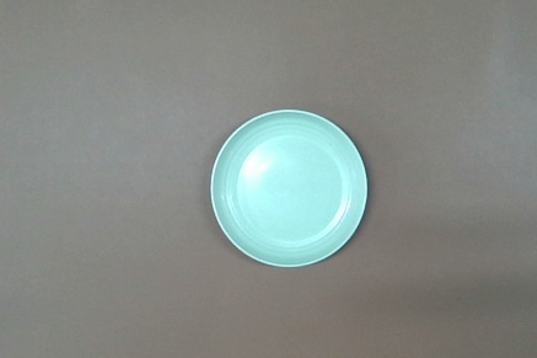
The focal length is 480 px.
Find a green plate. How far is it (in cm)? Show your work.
Location: (289, 179)
Edge pixels: (289, 110), (289, 266)
Apparent size = 266 − 110 = 156 px
Real size ≈ 19.9 cm
Distance from the camera = focal length × real size / apparent size = 480 × 19.9 / 156 = 61.2 cm
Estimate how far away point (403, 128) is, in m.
0.620
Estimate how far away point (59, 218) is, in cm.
64.0
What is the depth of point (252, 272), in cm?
64.9
